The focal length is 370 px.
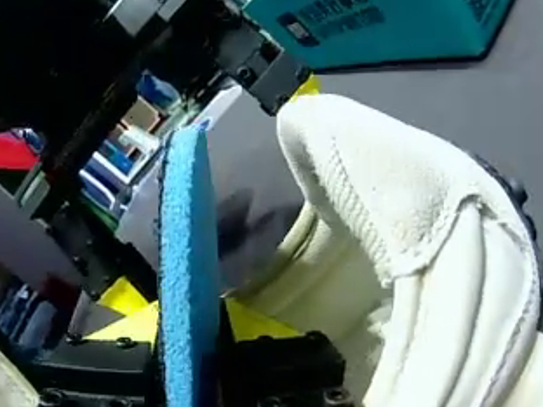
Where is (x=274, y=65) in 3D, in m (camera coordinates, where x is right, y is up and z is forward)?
(0.002, 0.048, 0.123)

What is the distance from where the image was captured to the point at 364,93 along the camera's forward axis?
0.36 metres

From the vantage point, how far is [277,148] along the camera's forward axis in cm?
44.7

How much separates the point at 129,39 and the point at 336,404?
0.449ft

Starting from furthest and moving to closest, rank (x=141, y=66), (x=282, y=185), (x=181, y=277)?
(x=282, y=185), (x=141, y=66), (x=181, y=277)

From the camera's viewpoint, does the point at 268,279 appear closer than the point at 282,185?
Yes

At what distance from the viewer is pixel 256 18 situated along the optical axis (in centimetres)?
48.5

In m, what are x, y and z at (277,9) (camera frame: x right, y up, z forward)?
(0.016, 0.238, 0.415)

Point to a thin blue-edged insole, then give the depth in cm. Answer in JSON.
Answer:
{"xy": [187, 239], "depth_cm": 7.7}

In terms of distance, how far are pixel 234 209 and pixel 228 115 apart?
456 mm

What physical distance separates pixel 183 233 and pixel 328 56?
42.1 cm

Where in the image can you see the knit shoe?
(413, 273)

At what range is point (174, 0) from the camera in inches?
4.64

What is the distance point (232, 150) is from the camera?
591mm

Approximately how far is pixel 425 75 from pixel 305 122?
0.25 metres

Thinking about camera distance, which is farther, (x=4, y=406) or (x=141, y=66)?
(x=141, y=66)

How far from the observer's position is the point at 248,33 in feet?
0.41

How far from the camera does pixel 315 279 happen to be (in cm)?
11.9

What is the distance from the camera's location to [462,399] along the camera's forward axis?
6.3 centimetres
